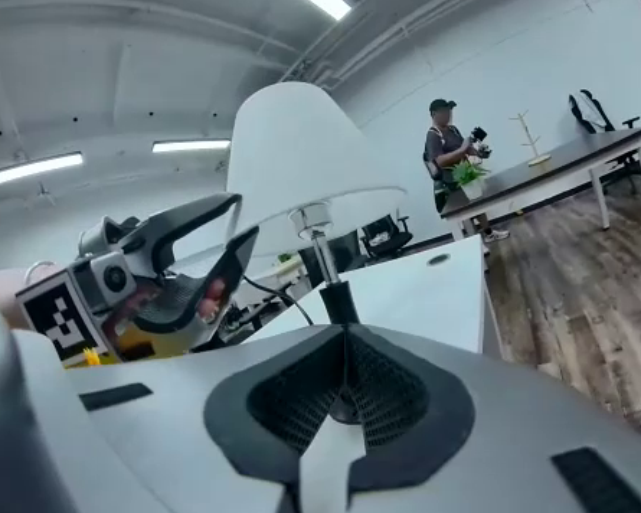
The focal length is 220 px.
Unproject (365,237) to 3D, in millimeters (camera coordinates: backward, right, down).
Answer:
(-2952, 612, -262)

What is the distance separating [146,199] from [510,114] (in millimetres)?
5968

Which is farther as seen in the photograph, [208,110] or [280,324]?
[208,110]

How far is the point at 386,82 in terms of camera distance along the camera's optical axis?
248.4cm

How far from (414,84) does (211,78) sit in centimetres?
291.9

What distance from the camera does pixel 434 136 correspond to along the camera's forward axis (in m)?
1.759

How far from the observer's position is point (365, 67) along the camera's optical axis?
2545mm

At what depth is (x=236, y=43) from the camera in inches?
76.81

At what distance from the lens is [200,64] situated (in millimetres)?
2050

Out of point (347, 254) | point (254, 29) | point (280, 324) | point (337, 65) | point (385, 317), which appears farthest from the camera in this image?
point (337, 65)

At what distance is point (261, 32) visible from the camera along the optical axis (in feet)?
6.355

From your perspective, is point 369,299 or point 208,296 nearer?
point 208,296

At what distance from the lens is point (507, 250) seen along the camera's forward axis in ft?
5.606

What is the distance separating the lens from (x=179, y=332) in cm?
13.1

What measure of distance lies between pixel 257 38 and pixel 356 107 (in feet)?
5.922

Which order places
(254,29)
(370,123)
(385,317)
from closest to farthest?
1. (385,317)
2. (254,29)
3. (370,123)

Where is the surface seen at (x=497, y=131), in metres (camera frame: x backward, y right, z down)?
(-1.931, 2.217, -1.507)

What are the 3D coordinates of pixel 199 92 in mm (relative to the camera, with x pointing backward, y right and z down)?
(-2536, -1893, -2339)

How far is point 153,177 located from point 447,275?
5022 mm

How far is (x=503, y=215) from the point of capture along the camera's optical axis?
2253 mm

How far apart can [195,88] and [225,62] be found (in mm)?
607

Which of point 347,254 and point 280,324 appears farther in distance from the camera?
point 347,254

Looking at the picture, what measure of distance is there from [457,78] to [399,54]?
92.2 centimetres
